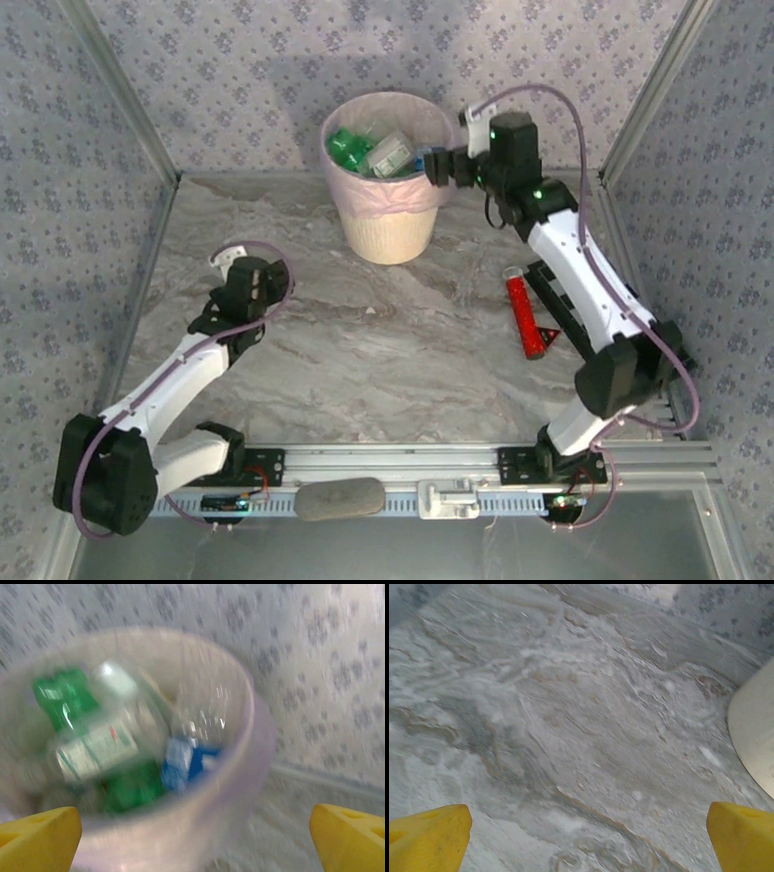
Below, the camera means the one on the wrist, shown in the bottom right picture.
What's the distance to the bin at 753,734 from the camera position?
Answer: ~27.1 centimetres.
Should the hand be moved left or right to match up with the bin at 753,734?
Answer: Right.
